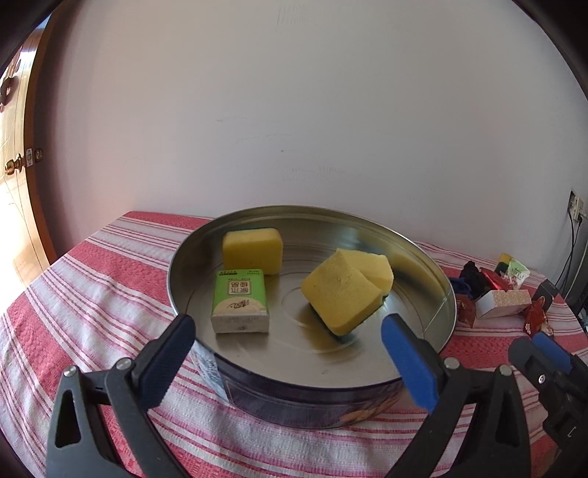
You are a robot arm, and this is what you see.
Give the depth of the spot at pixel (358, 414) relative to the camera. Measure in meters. 0.11 m.
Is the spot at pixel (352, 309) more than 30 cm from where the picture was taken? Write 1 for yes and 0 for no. 0
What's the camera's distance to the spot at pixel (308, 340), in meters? 0.20 m.
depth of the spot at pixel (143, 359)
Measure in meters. 0.06 m.
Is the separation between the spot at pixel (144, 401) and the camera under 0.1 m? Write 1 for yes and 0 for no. 1
